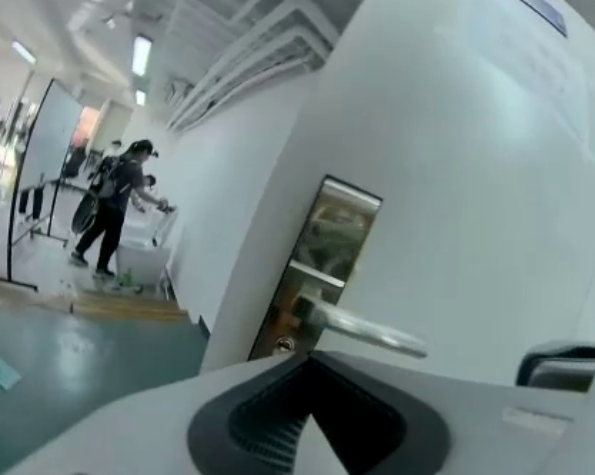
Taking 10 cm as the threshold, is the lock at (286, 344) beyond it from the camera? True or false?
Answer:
true
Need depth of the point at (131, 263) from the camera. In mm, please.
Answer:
2012 mm
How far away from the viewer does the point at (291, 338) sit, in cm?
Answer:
21.3 cm
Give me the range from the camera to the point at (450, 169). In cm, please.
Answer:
19.6 cm
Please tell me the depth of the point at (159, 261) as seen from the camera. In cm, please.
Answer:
221.6 cm
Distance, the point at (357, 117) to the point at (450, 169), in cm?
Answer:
11.2 cm
